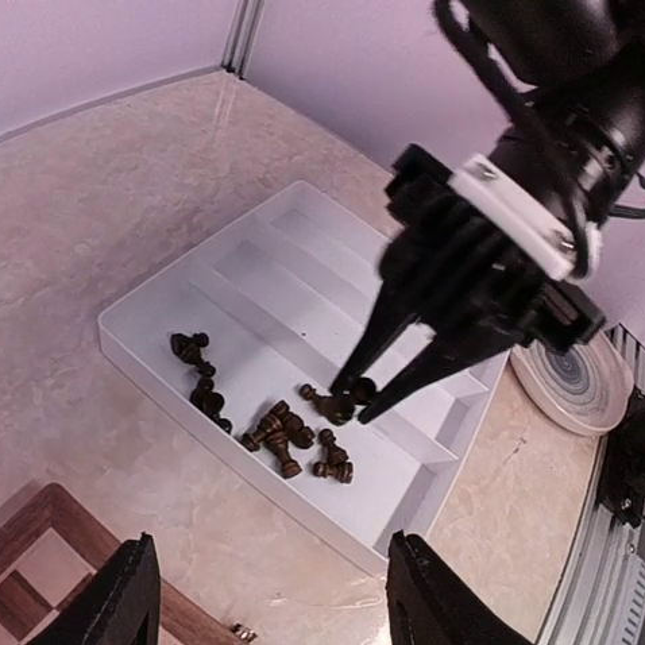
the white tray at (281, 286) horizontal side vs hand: Right.
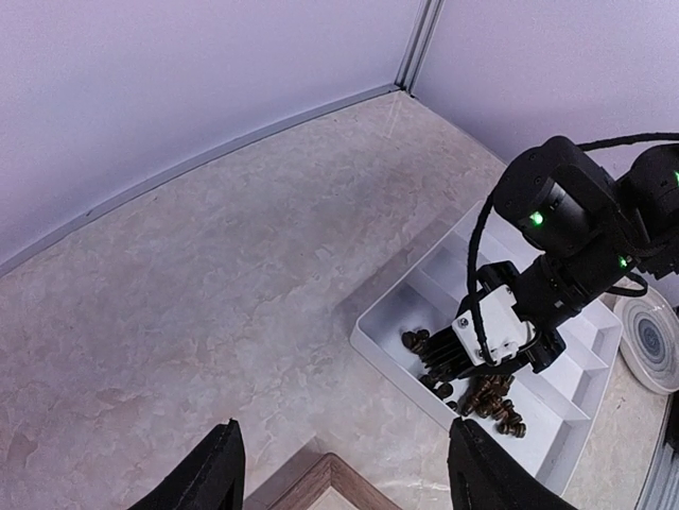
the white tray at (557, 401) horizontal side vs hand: Right.
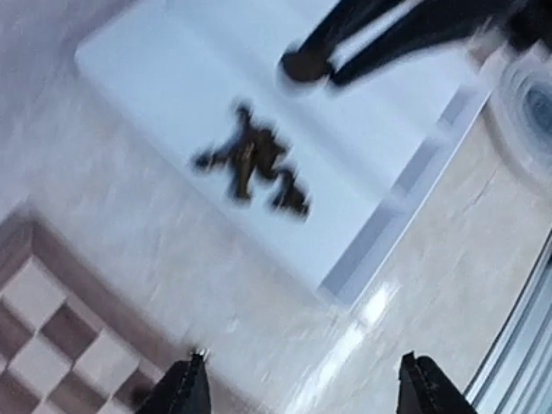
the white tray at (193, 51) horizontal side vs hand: Left.
